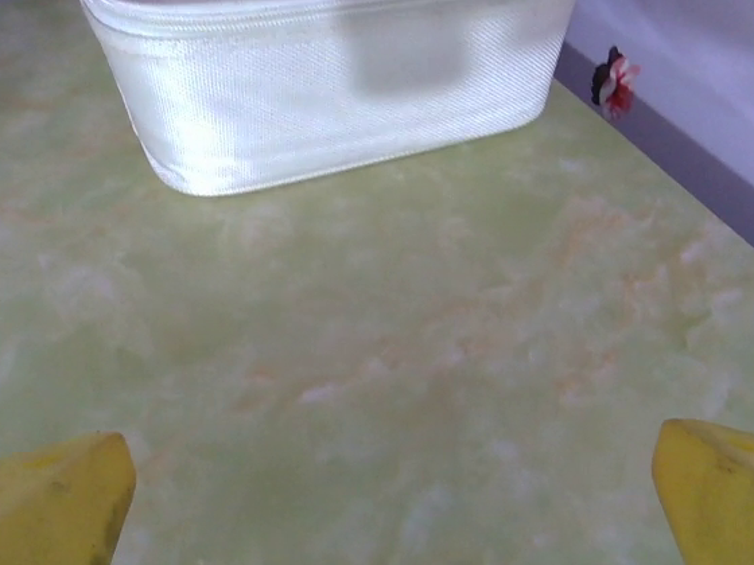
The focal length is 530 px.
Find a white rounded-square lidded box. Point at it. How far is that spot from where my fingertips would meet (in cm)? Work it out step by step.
Where the fingertips would meet: at (392, 453), depth ≈ 9.3 cm
White rounded-square lidded box: at (331, 53), depth ≈ 20.9 cm
Forward = object depth - fingertip depth = 20.9 - 9.3 = 11.6 cm
Right of the fingertips ≈ -2.2 cm
Down from the fingertips ≈ -11.5 cm
Total distance = √(forward² + right² + down²) = √(11.6² + (-2.2)² + (-11.5)²) = 16.5 cm
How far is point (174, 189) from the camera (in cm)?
25.0
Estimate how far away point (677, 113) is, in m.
0.314
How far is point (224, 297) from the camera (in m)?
0.216
